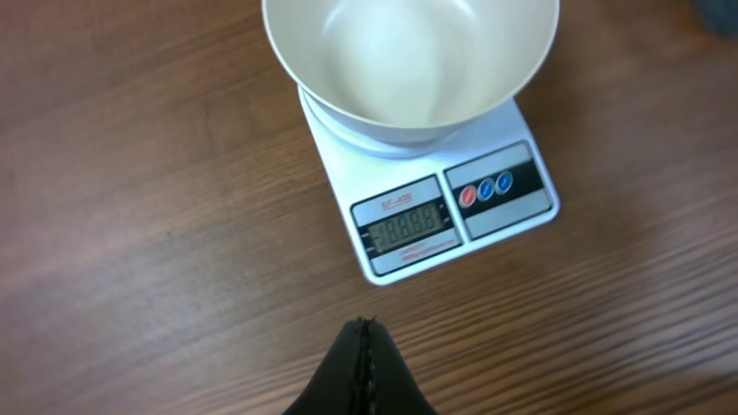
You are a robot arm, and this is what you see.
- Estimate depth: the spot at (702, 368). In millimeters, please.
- 267 millimeters
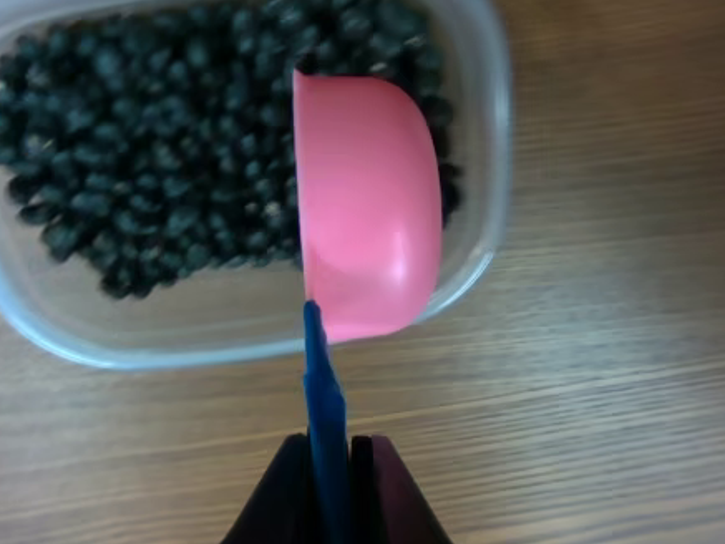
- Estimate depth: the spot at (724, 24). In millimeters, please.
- 223 millimeters
